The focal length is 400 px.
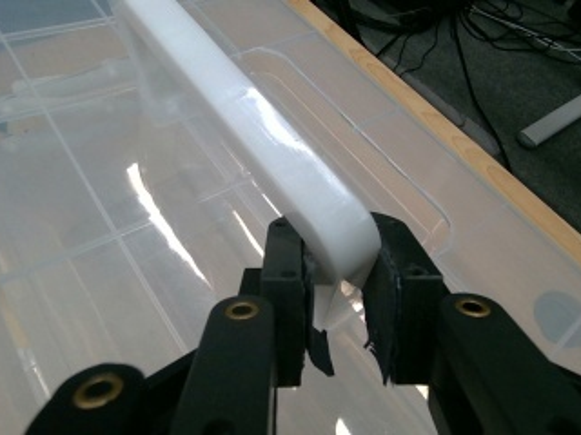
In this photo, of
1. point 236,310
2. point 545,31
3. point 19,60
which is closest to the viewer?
point 236,310

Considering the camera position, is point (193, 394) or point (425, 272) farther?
point (425, 272)

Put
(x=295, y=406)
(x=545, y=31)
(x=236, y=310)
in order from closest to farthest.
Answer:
(x=236, y=310) → (x=295, y=406) → (x=545, y=31)

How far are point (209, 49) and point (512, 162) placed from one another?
1340 millimetres

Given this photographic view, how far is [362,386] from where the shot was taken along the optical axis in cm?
28.5

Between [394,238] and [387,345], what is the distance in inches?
0.97

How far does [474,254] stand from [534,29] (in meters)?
1.648

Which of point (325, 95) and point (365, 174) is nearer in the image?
point (365, 174)

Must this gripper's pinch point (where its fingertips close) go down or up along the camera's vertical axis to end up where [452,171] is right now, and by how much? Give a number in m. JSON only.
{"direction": "up", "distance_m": 0.055}

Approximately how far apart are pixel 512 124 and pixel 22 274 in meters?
1.427

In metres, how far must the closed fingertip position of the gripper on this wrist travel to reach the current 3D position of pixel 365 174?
0.279

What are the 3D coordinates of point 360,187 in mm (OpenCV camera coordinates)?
(66, -28, 372)

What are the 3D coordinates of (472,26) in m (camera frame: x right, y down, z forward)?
(0.734, -0.770, 1.554)

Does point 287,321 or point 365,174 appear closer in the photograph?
point 287,321

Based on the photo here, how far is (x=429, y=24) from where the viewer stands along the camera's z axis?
5.049 feet

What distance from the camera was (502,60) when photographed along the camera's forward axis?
1.462m

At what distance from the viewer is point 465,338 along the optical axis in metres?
0.060

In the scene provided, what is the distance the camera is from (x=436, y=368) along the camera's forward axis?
7.3cm

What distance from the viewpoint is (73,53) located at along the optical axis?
17.36 inches

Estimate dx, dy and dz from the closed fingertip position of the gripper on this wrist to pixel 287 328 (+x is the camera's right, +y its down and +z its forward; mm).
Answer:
(-13, 13, -36)

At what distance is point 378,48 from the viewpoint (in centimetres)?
145.7

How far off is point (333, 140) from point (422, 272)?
335 mm

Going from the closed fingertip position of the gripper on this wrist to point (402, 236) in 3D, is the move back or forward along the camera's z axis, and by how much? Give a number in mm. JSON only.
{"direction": "back", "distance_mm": 20}

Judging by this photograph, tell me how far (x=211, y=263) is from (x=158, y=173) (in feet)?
0.349

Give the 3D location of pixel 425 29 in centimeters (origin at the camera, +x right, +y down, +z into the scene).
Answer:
(53.2, -73.8, 152.8)

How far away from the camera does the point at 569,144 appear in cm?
127.6

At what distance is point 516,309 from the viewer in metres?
0.320
